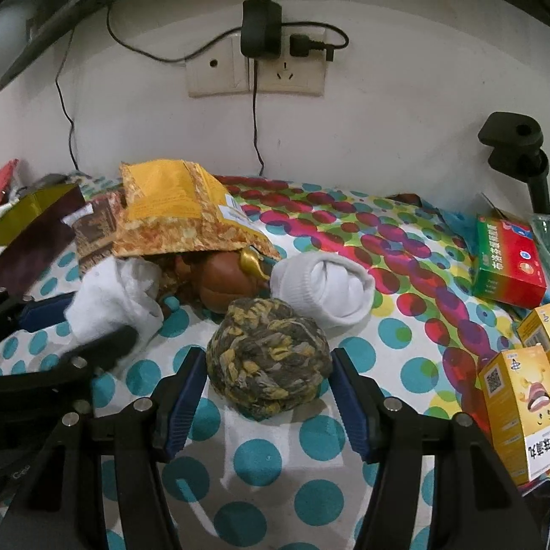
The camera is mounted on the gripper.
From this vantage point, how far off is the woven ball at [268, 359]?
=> Estimated at 9.4 cm.
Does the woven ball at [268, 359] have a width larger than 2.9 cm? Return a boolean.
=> true
